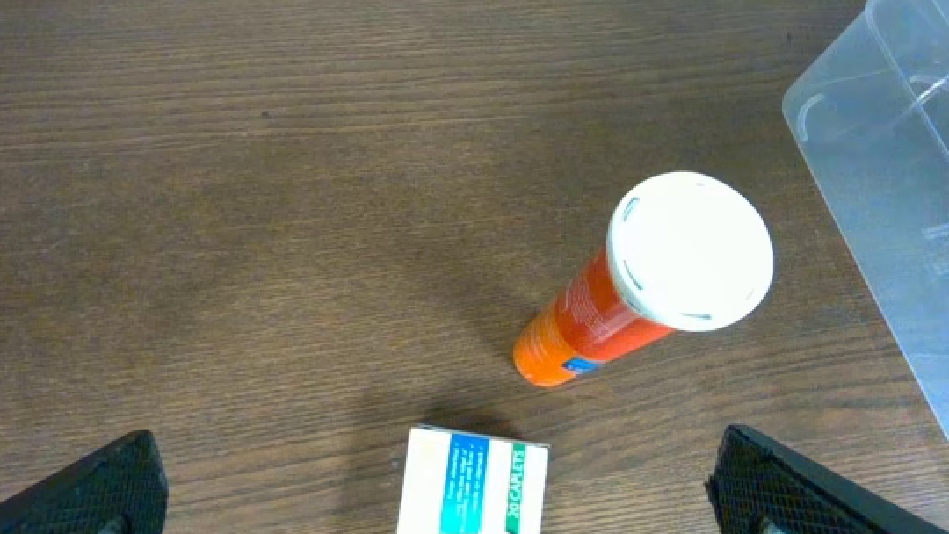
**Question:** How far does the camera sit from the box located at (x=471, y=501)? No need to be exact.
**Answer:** 20 cm

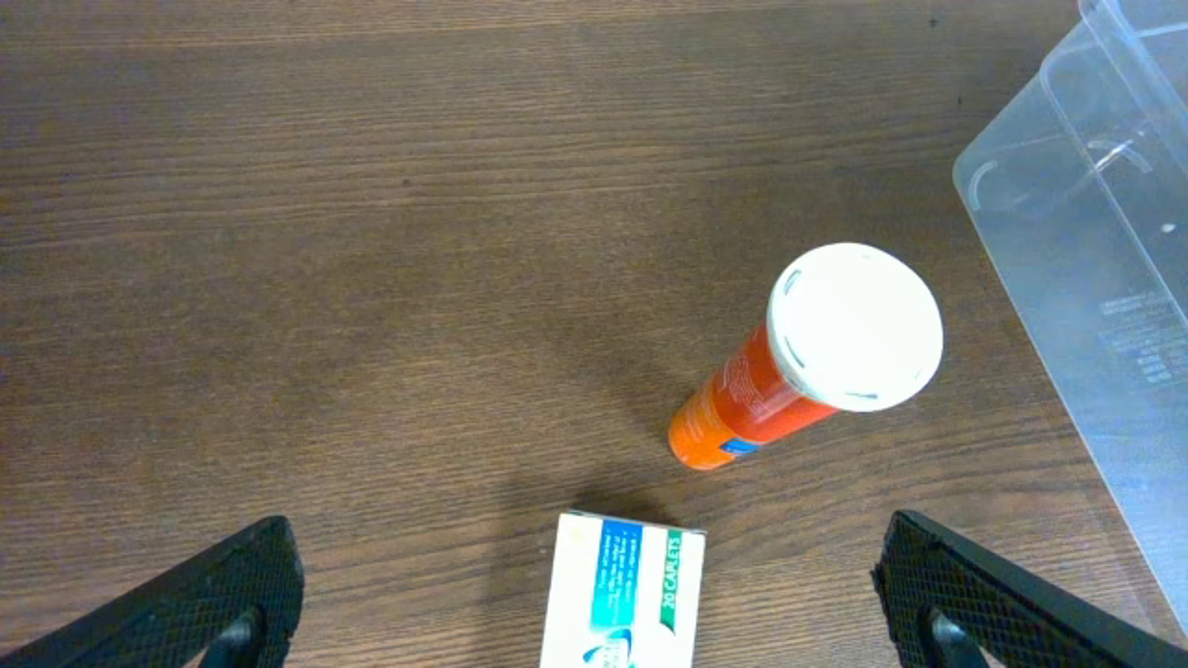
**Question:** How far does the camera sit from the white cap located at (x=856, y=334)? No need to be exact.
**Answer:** 12 cm

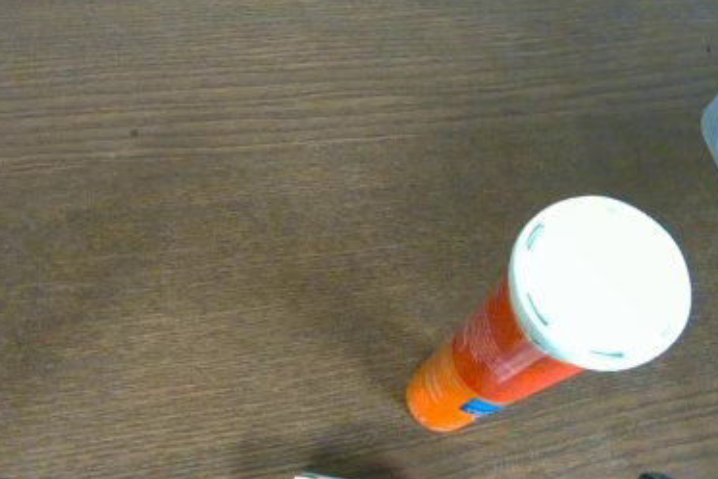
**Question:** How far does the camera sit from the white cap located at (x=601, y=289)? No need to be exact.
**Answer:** 12 cm

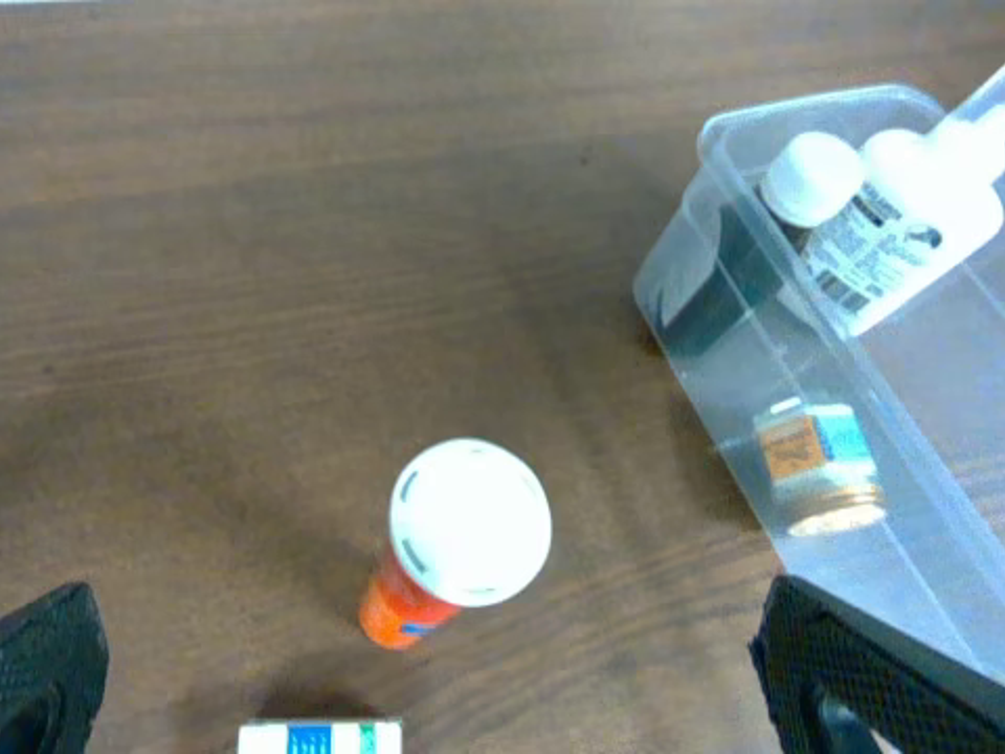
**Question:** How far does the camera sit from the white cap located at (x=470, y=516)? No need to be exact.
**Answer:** 14 cm

